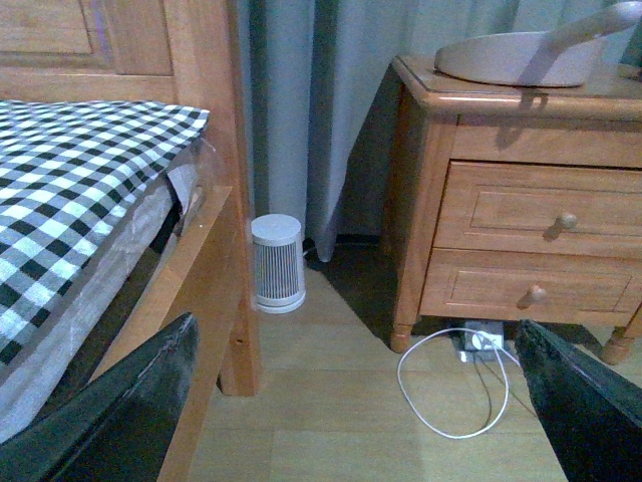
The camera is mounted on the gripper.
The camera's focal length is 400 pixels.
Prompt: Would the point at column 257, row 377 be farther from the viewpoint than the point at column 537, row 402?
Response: Yes.

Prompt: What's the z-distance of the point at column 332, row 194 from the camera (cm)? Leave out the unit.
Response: 95.9

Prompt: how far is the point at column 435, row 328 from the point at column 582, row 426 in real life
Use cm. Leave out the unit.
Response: 83.3

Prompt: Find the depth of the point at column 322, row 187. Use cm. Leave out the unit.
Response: 95.2

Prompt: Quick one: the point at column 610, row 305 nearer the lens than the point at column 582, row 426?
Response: No.

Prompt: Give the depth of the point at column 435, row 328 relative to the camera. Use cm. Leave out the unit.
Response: 87.4

